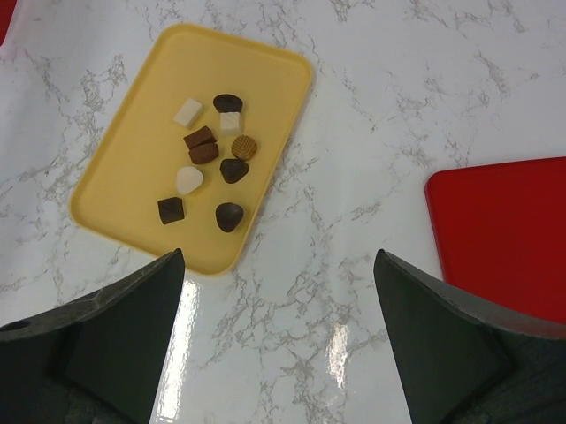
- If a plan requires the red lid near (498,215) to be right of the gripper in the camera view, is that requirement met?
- Yes.
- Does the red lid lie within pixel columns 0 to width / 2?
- No.
